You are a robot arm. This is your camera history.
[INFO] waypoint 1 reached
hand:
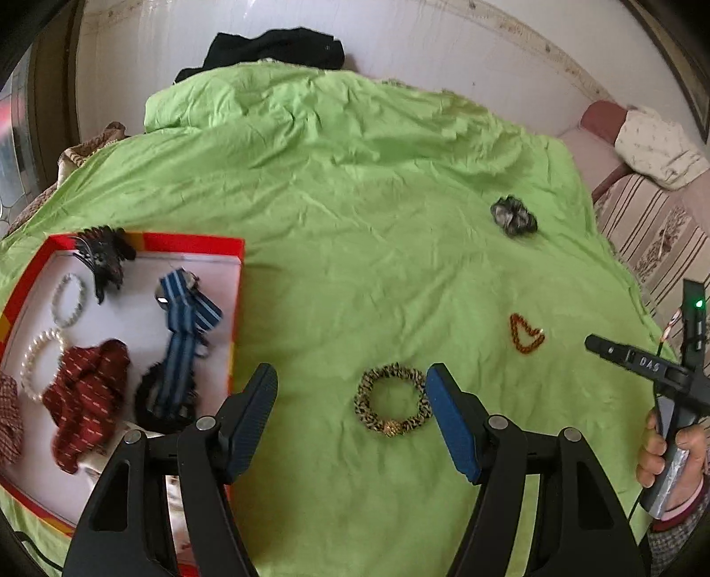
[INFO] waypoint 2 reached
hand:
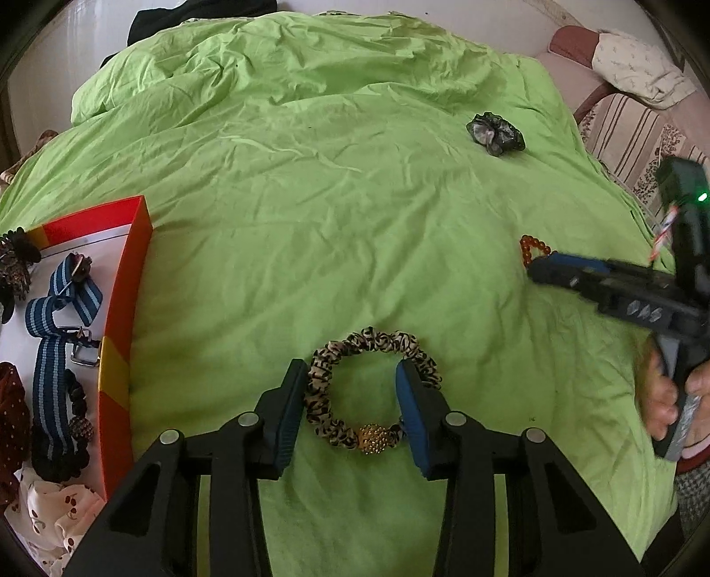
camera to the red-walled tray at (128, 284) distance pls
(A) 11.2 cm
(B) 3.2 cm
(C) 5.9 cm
(A) 11.2 cm

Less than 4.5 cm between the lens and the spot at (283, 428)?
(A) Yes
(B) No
(B) No

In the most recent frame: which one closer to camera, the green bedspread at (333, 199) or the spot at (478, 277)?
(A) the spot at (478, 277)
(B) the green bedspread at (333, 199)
(A) the spot at (478, 277)

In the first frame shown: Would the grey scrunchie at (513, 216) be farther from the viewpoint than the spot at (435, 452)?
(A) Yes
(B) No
(A) Yes

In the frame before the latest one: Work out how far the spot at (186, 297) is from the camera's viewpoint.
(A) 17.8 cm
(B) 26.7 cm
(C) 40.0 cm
(A) 17.8 cm

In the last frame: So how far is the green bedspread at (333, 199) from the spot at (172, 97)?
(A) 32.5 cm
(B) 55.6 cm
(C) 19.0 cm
(A) 32.5 cm

